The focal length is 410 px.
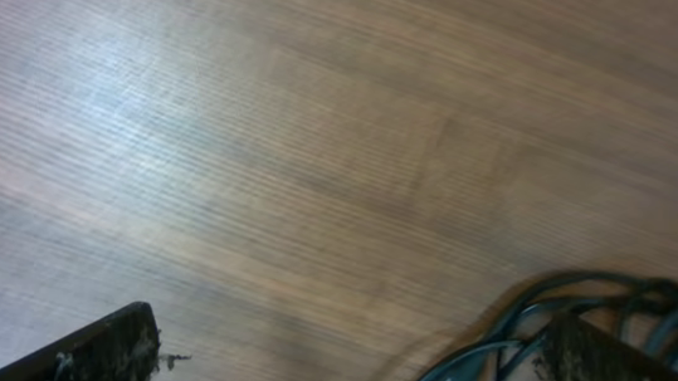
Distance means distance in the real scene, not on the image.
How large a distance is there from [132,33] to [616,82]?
216 millimetres

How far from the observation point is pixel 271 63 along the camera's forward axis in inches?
6.83

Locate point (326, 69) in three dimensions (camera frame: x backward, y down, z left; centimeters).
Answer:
(-17.5, -5.2, 0.5)

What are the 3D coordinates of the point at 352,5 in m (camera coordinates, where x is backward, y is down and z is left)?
(-0.179, -0.082, -0.006)

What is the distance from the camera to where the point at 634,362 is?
0.066 meters

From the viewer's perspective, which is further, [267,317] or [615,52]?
[615,52]

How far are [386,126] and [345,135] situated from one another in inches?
0.72

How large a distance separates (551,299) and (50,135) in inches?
8.44

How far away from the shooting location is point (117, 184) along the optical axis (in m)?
0.164

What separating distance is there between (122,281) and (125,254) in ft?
0.033

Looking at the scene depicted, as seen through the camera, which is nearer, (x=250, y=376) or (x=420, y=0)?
(x=250, y=376)

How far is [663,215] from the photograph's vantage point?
177 millimetres

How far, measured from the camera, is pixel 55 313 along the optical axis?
0.158 m

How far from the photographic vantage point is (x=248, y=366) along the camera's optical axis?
16.0cm

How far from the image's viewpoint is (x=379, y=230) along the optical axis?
0.169 meters

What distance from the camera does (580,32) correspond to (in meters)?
0.184

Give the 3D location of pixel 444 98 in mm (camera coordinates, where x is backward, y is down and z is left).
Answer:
(-177, -40, -46)

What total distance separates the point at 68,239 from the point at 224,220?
59 millimetres

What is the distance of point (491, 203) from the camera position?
0.173m

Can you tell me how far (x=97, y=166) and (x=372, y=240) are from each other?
0.373ft
